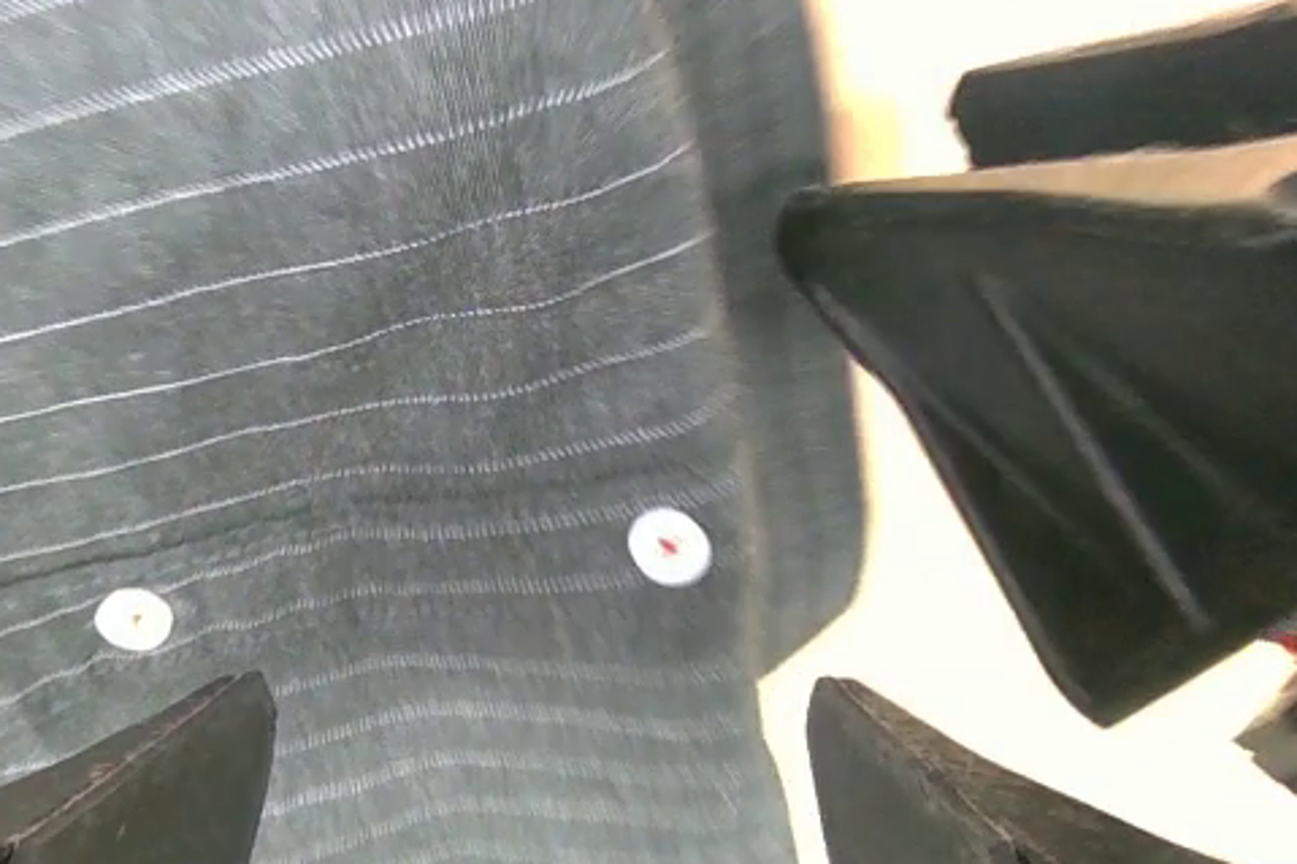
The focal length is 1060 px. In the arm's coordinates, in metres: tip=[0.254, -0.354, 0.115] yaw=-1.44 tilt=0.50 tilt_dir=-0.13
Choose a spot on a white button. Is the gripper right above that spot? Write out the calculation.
White button: at (672, 545)
Going straight down, the gripper lands at: (510, 570)
Offset right in the picture ≈ 0.029 m
Offset up in the picture ≈ 0.004 m
Picture right, in the arm's axes = (cos(yaw), sin(yaw)) = (cos(-1.44), sin(-1.44)) = (0.130, -0.991)
Picture up, in the arm's axes = (-sin(yaw), cos(yaw)) = (0.991, 0.130)
Move = offset right × picture right + offset up × picture up = 0.029 × (0.130, -0.991) + 0.004 × (0.991, 0.130) = (0.008, -0.028) m
Target = tip + move = (0.254, -0.354) + (0.008, -0.028) = (0.262, -0.382) m
Distance to move = √(0.008² + (-0.028)²) = 0.029 m
Lined up (within 0.02 m)? 0.029 ≥ 0.02, so no
